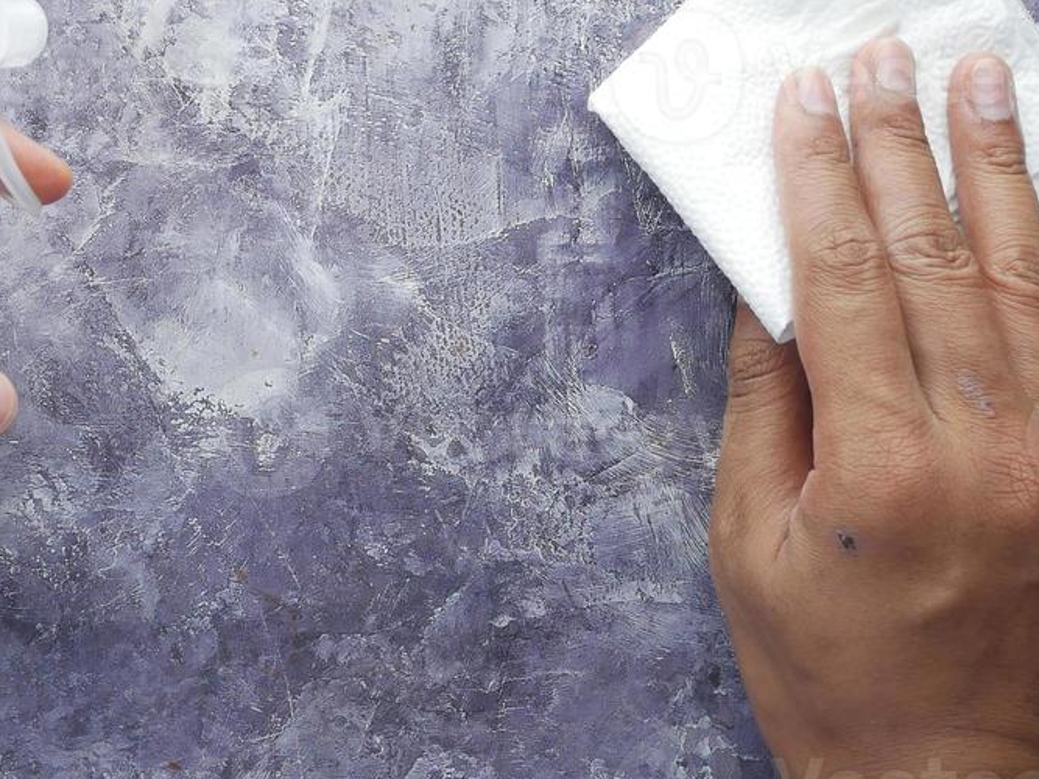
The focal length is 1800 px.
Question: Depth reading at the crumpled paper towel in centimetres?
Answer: 49.1

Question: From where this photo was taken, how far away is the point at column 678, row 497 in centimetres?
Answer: 52.4

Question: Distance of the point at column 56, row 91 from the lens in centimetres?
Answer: 52.2

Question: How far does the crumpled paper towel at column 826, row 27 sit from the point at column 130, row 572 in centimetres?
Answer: 25.2

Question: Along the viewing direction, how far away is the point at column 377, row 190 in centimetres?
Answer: 52.3

